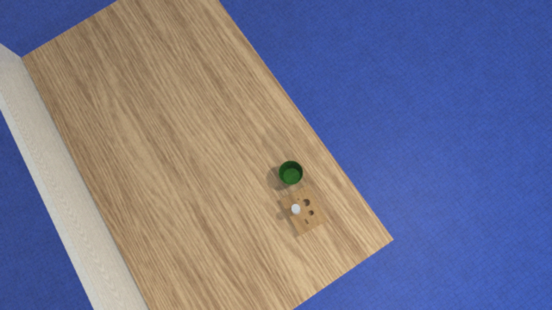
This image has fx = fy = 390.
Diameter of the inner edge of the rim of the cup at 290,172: 2.6 inches
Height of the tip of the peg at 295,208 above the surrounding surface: 1.7 inches
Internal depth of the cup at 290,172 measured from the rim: 1.9 inches
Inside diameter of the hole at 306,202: 0.9 inches
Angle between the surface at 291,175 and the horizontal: 0°
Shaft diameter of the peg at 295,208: 0.9 inches
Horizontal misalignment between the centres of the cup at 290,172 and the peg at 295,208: 4.0 inches
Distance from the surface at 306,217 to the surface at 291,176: 5.1 inches
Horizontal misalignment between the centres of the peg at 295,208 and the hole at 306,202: 1.4 inches
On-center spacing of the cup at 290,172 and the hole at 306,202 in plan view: 3.5 inches
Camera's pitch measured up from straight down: 16°
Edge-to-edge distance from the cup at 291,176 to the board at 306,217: 0.7 inches
